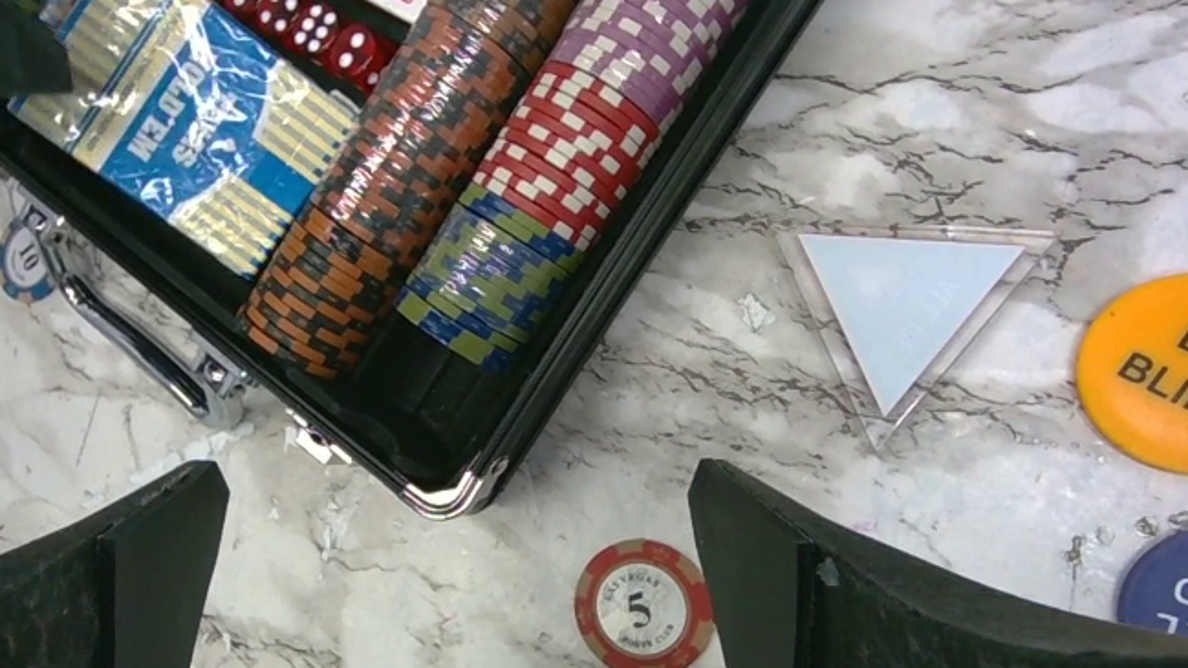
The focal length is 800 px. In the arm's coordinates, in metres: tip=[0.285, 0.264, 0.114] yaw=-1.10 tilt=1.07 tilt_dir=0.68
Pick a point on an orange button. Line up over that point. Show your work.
Orange button: pixel (1170, 344)
Where the gripper would land: (590, 487)
Offset right in the picture ≈ 0.146 m
Offset up in the picture ≈ 0.032 m
Picture right, in the arm's axes = (cos(yaw), sin(yaw)) = (cos(-1.10), sin(-1.10)) = (0.454, -0.891)
Picture up, in the arm's axes = (-sin(yaw), cos(yaw)) = (0.891, 0.454)
Move = offset right * picture right + offset up * picture up = 0.146 * (0.454, -0.891) + 0.032 * (0.891, 0.454) = (0.095, -0.116) m
New position = tip + move = (0.285, 0.264) + (0.095, -0.116) = (0.380, 0.148) m
Length of the move = sqrt(0.095^2 + (-0.116)^2) = 0.150 m
Lined up before moving (within 0.02 m)? 0.150 >= 0.02, so no
